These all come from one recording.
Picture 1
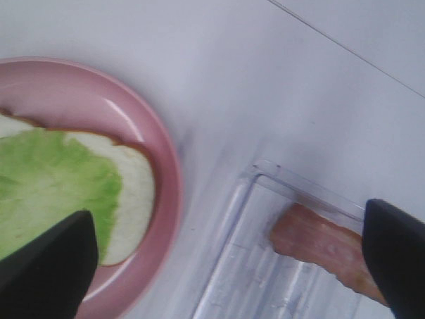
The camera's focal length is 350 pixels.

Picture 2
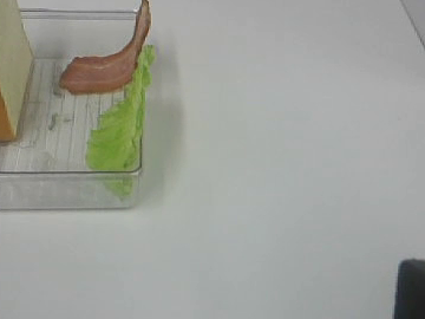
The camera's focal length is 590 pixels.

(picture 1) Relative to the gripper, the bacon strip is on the right.
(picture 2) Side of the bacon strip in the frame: left.
